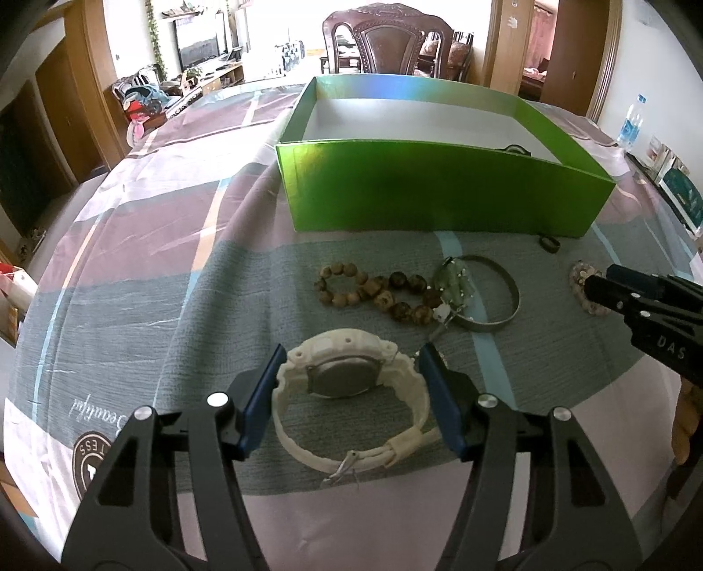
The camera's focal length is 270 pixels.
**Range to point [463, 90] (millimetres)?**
Roughly 260 millimetres

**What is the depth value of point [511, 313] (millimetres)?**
Roughly 154 millimetres

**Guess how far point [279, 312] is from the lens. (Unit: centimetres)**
Roughly 15.7 centimetres

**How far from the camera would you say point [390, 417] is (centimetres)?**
Roughly 12.1 centimetres

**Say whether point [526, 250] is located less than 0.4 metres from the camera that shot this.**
Yes

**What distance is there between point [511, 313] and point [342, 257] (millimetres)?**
Roughly 120 millimetres

